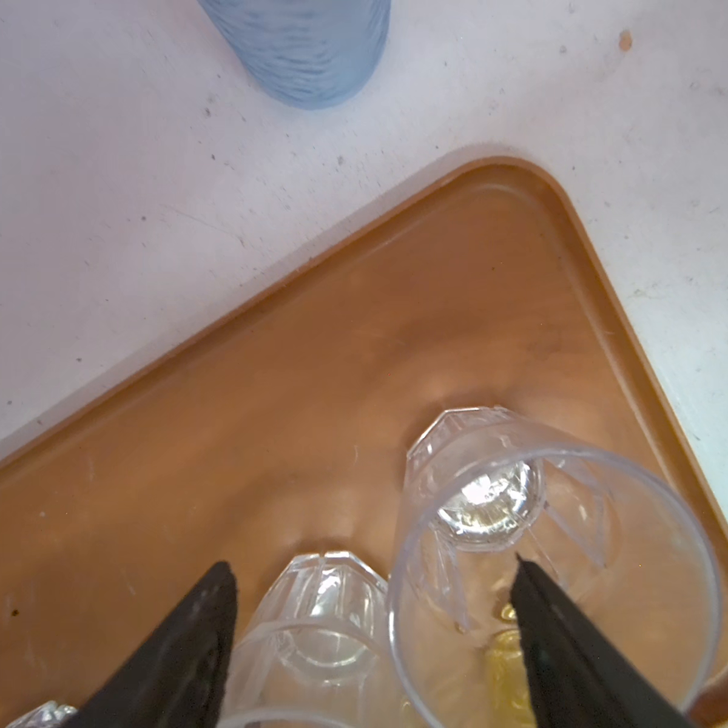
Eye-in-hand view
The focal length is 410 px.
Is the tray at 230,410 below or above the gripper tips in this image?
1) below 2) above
2)
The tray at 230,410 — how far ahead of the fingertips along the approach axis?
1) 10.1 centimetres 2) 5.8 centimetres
1)
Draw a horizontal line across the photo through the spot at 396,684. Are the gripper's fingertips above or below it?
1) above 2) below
1)
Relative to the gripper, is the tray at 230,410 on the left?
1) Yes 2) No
1)
